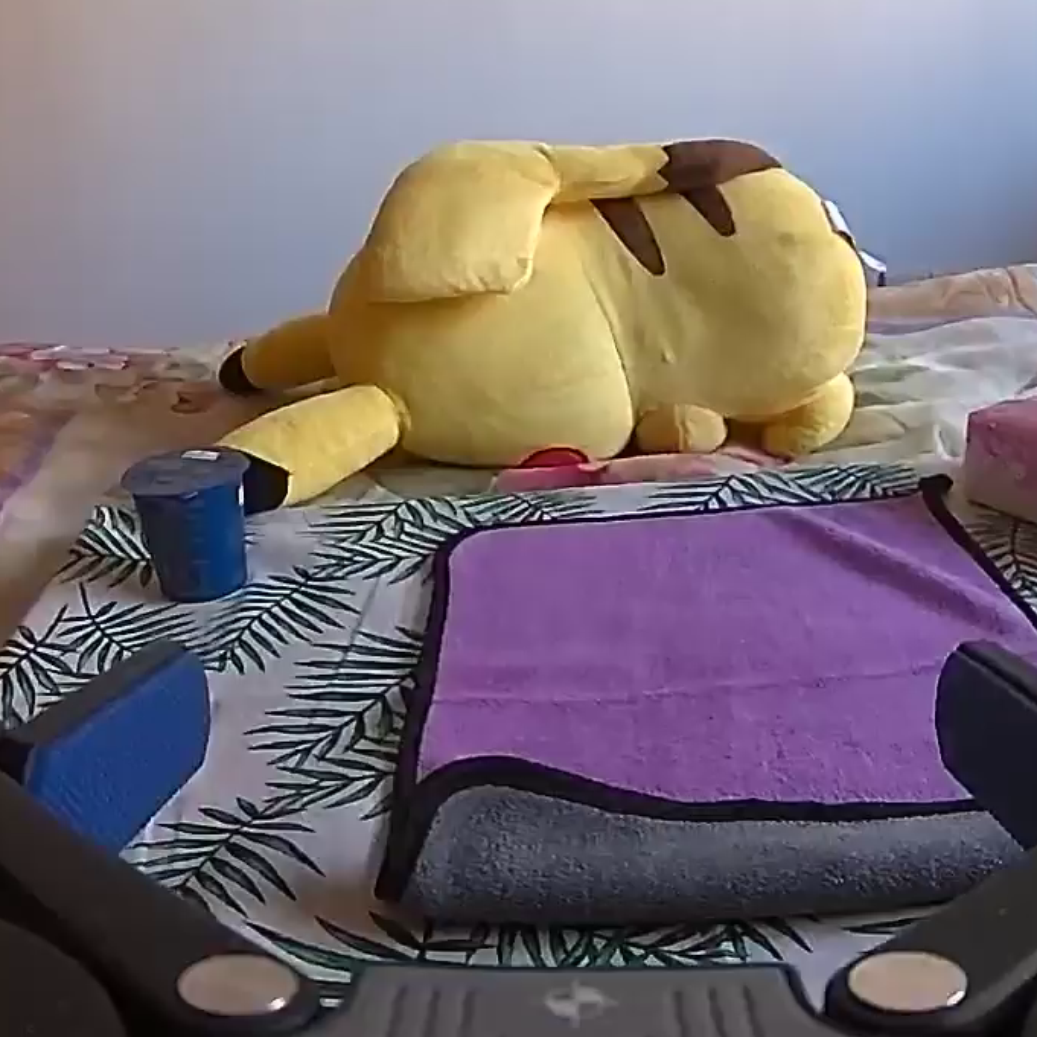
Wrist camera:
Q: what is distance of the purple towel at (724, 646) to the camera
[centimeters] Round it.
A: It's roughly 49 centimeters from the lens.
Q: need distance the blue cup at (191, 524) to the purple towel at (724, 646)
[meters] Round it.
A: Around 0.27 meters, point to point.
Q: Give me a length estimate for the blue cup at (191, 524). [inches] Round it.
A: 3 inches.
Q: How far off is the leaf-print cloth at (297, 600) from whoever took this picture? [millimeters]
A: 558 millimeters.
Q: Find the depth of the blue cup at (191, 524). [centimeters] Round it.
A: Somewhere near 54 centimeters.
